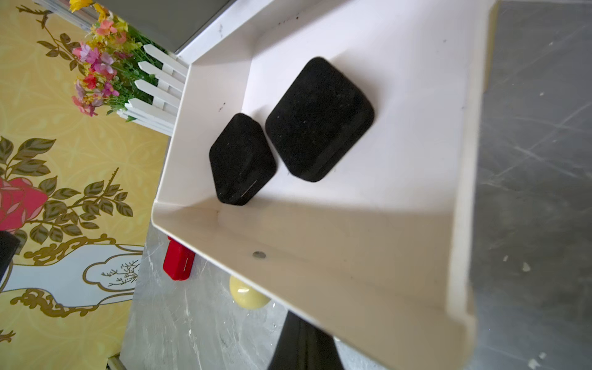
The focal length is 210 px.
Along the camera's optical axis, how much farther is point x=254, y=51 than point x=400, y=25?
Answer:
approximately 3.6 inches
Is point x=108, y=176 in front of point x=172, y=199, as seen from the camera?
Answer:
nope
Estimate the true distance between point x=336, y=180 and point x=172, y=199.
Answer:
approximately 5.4 inches
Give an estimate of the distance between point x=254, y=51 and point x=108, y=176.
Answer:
approximately 21.3 inches
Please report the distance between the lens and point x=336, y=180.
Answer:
approximately 5.1 inches
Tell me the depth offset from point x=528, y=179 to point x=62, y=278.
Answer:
approximately 12.2 inches
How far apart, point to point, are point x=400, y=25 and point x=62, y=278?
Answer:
approximately 27.9 inches
